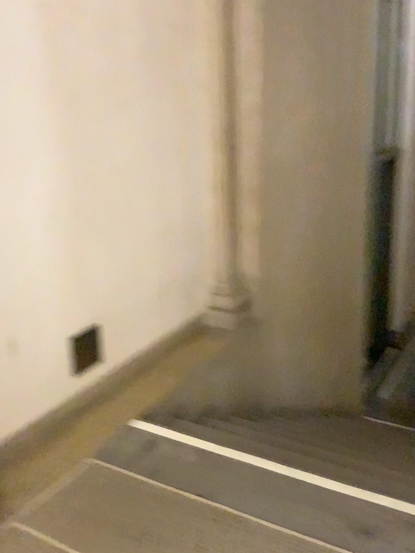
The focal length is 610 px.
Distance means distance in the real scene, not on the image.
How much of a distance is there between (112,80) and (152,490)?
1.83m

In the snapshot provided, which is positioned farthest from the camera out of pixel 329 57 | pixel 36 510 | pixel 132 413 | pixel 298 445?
pixel 329 57

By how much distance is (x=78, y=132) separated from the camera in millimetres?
2711

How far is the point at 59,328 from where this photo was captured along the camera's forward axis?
279 cm

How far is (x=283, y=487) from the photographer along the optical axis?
239 centimetres

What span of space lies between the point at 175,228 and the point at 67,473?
1494 millimetres

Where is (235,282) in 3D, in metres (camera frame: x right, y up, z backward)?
(0.18, -0.04, -3.91)

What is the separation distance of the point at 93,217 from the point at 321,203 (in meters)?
2.14

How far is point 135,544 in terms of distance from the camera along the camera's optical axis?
6.97 feet

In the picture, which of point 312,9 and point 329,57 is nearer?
point 312,9

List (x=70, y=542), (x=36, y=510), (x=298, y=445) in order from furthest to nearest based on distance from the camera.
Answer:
(x=298, y=445) > (x=36, y=510) > (x=70, y=542)

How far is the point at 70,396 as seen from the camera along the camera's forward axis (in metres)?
2.92

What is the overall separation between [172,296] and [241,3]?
176cm

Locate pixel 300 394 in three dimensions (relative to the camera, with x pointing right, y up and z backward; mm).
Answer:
(682, -855, -4509)

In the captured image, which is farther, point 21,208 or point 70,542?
point 21,208

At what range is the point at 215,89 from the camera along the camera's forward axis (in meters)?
3.58

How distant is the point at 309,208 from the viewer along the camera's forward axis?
441 centimetres

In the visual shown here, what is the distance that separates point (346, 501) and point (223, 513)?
1.49 feet

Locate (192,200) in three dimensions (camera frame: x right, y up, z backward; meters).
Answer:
(-0.09, 0.45, -3.61)

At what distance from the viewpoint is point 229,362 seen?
3.73m

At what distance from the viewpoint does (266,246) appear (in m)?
3.92

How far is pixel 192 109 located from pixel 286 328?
168 centimetres
